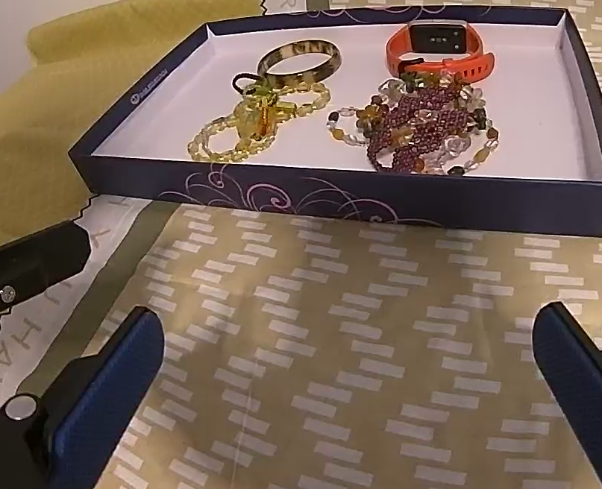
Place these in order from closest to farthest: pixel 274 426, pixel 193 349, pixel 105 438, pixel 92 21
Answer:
pixel 105 438, pixel 274 426, pixel 193 349, pixel 92 21

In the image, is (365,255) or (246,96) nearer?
(365,255)

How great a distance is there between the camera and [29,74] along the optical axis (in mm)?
524

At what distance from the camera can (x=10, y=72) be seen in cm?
69.1

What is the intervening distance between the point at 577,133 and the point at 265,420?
0.210 metres

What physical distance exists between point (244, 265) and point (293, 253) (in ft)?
0.077

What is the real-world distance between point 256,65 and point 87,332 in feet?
0.766

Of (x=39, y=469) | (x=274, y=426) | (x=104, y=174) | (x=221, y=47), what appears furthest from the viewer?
(x=221, y=47)

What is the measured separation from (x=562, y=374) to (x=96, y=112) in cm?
39.5

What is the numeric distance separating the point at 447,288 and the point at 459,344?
0.026 meters

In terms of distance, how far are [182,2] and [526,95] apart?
0.379 meters

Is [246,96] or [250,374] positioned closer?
[250,374]

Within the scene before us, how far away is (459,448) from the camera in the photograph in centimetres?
13.3

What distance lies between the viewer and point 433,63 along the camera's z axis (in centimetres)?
25.4

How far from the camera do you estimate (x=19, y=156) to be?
0.348 meters

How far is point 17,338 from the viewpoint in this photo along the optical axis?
0.685ft

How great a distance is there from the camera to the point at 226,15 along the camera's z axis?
0.431m

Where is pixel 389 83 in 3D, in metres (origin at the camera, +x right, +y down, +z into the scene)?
(0.053, -0.096, 0.259)

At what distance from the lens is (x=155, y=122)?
0.308m

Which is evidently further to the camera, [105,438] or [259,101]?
[259,101]

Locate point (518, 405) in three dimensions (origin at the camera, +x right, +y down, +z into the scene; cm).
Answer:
(7.1, 5.7, 13.6)

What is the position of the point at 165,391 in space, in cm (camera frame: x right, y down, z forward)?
(-5.5, 6.0, 17.4)

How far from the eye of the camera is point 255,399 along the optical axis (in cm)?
16.4
